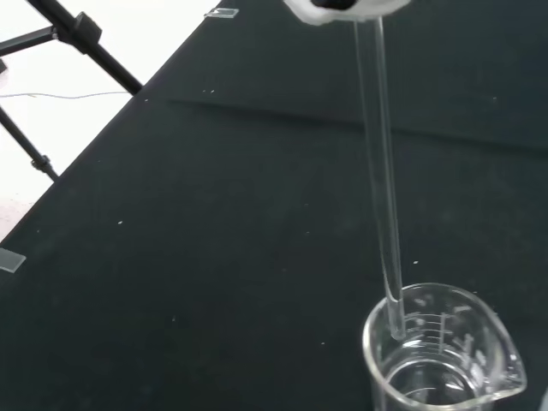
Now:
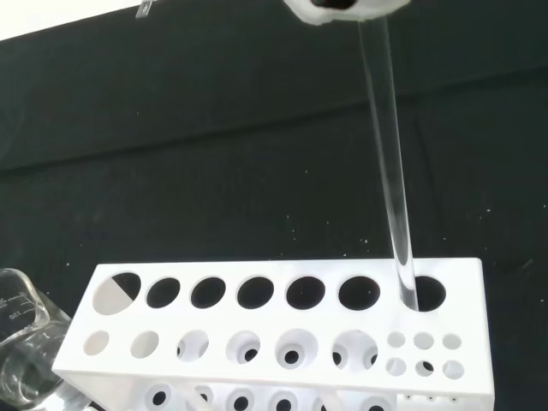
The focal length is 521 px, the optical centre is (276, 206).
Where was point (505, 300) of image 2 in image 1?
out of view
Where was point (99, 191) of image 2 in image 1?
[449, 184]
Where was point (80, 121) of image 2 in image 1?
[418, 89]
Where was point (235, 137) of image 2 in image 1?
out of view
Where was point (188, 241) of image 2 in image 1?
out of view
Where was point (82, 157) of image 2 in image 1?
[423, 134]
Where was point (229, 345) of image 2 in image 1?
out of view
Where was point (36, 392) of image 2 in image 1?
out of view
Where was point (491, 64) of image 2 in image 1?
out of view
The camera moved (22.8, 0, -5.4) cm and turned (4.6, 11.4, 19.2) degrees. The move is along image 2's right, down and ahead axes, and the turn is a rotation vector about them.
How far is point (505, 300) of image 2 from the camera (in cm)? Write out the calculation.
Match in image 1: out of view, so can't triangulate
Depth ≈ 34.6 cm
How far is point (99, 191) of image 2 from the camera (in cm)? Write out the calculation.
Match in image 1: (449, 184)
Lens distortion: small
With the camera's turn undone = (449, 184) rotated by (-4.6, -11.4, -19.2) degrees = (332, 189)
Disparity in x = 332 − 99 = 233 px
Pixels from centre = 332 − 276 = 56 px
Depth = (focal length × move right − pixels from centre × move ahead) ÷ disparity = (521 × 22.8 − 56 × (-5.4)) ÷ 233 = (11878.8 − (-302.4)) ÷ 233 = 12181.2 ÷ 233 = 52.3 cm
